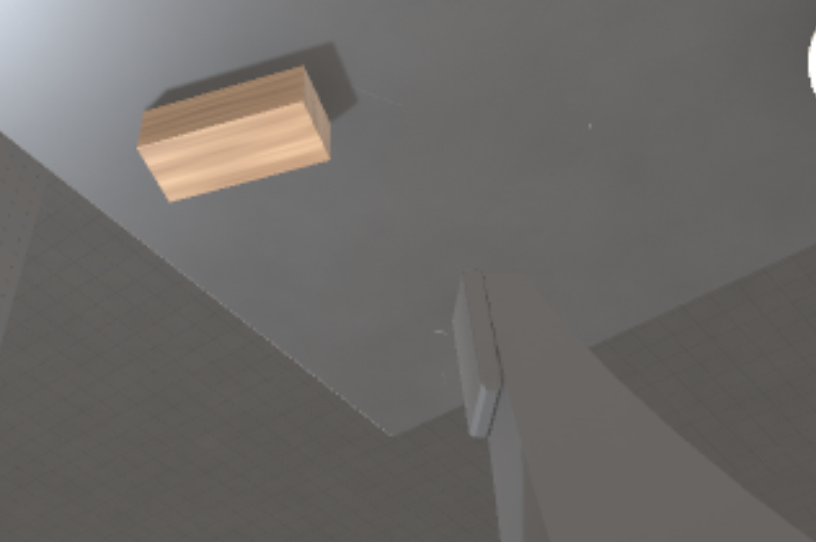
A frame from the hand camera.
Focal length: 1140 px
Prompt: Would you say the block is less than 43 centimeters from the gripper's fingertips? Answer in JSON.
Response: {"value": true}

